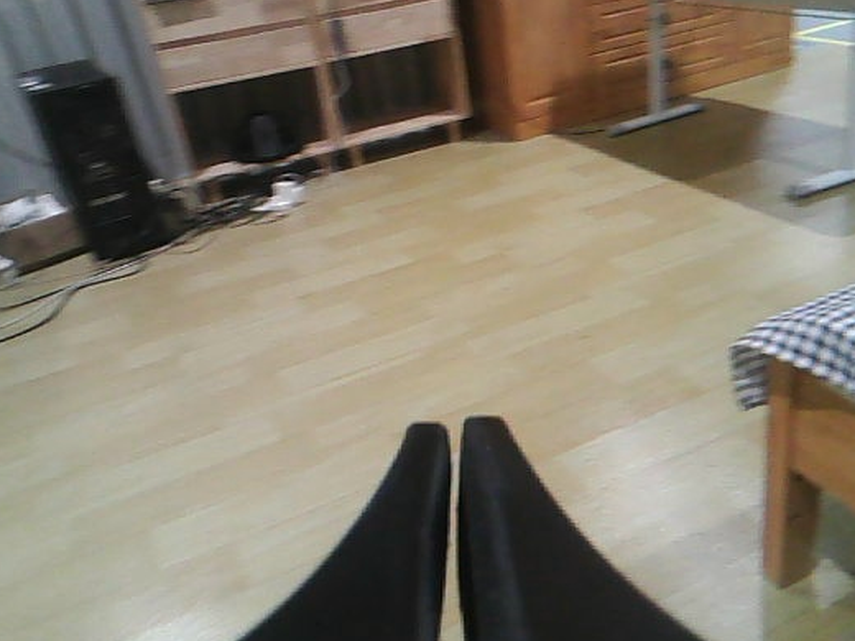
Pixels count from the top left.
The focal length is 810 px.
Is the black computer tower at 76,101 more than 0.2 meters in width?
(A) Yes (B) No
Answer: (A) Yes
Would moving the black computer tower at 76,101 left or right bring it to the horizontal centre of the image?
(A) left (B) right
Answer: (B) right
